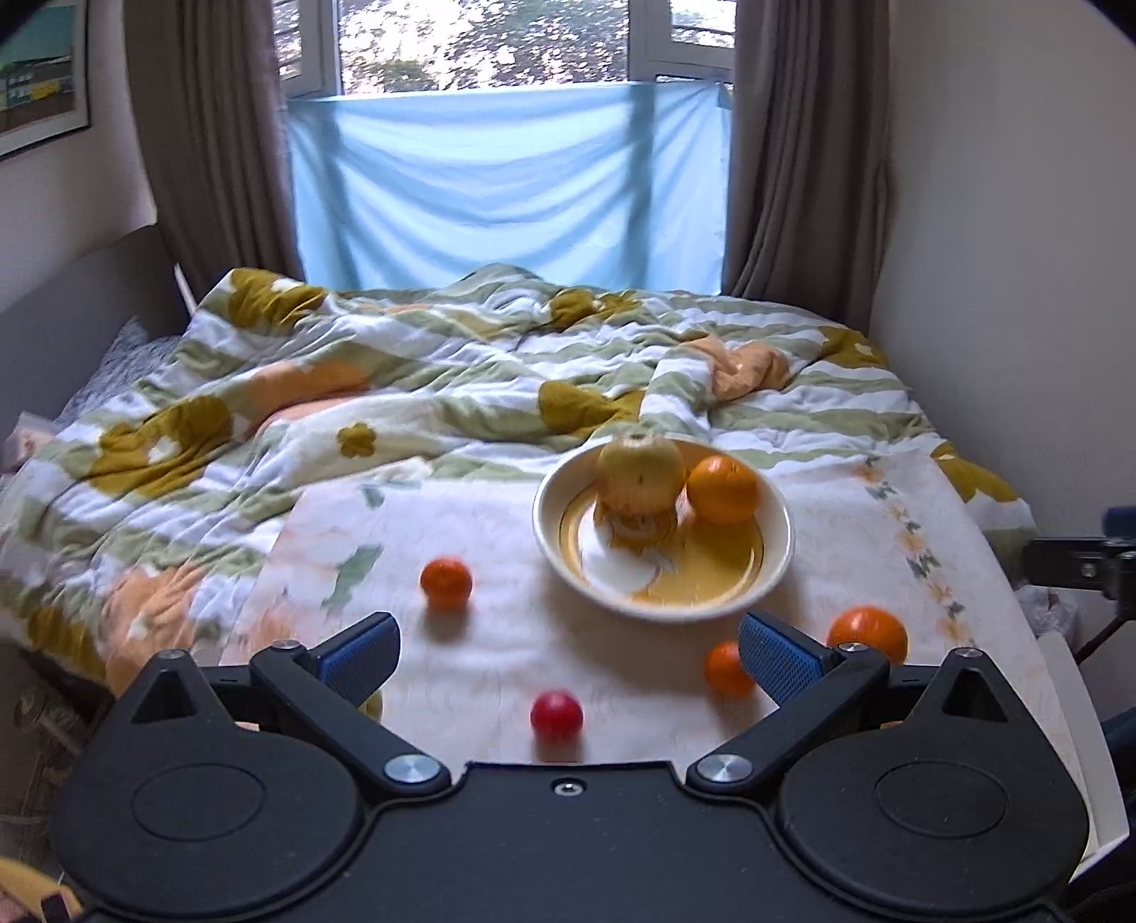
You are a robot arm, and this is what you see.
Question: Not the length, the width: how wide is the orange at column 719, row 485, in cm?
Answer: 5.7

